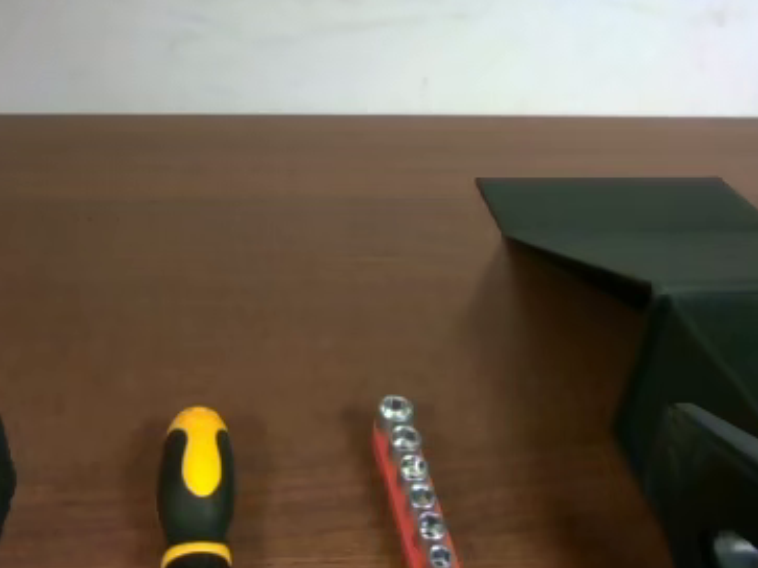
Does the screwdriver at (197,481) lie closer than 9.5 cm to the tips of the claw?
no
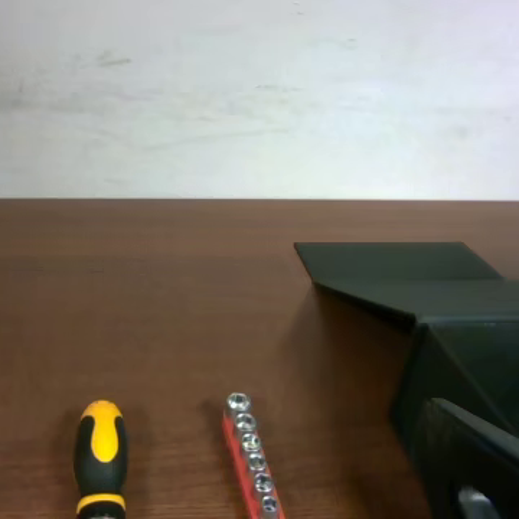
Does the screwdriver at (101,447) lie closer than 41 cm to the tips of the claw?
yes
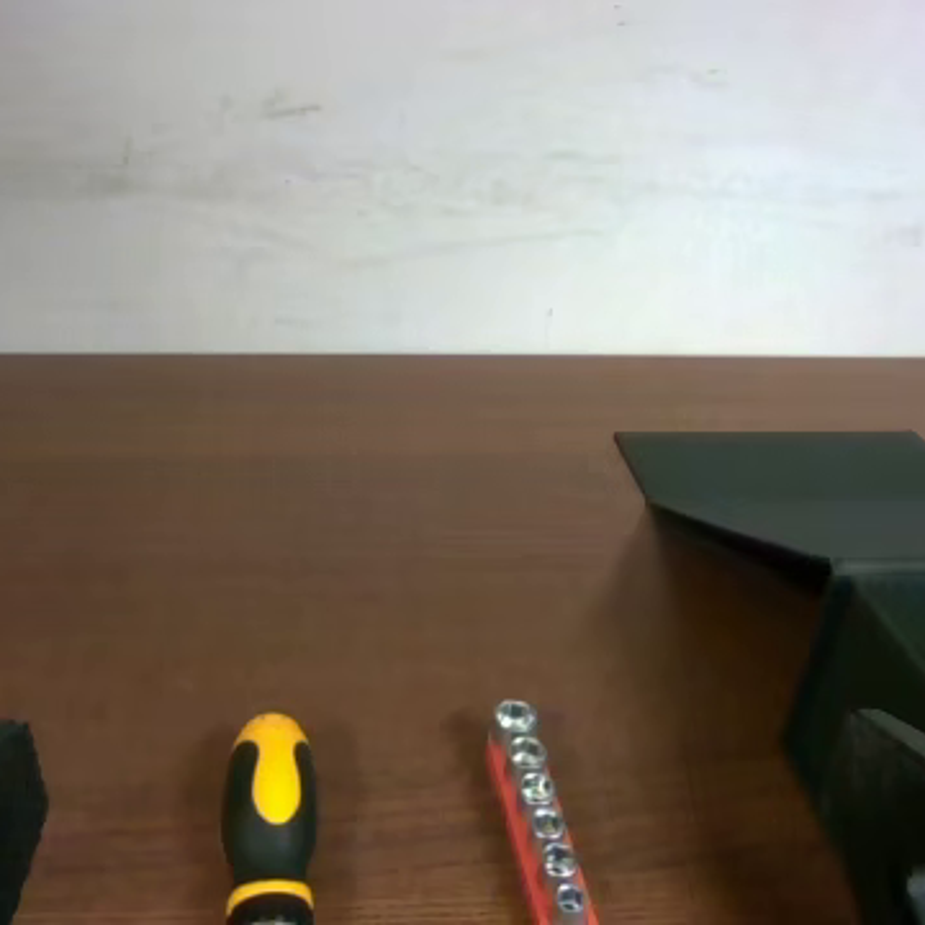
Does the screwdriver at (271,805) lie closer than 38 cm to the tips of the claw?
yes
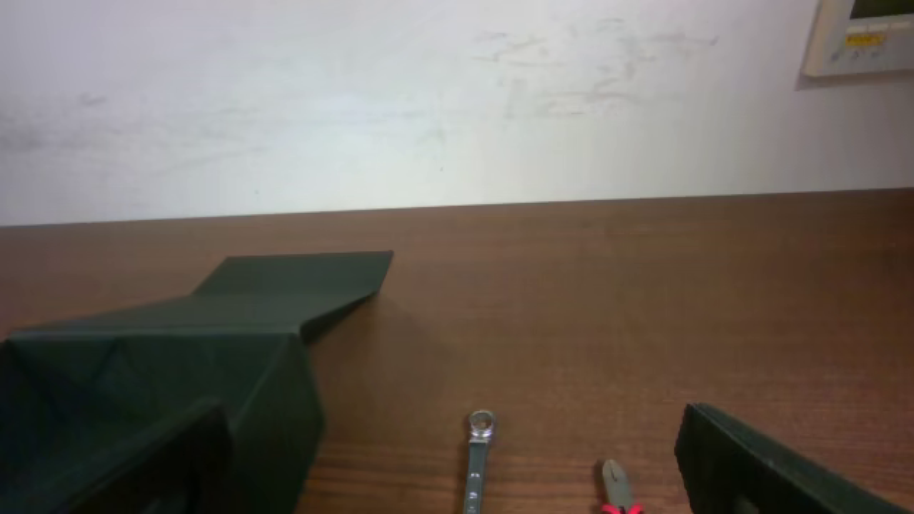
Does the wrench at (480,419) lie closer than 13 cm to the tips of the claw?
no
